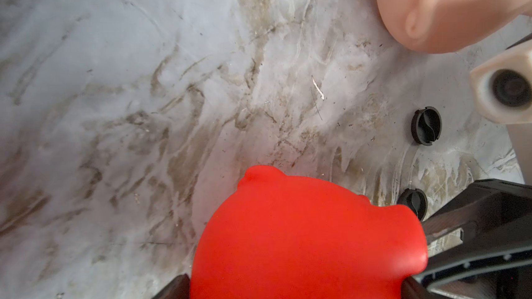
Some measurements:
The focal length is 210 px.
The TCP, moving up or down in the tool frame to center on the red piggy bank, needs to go 1.0 inches up.
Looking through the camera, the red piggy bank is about 3.0 inches away.
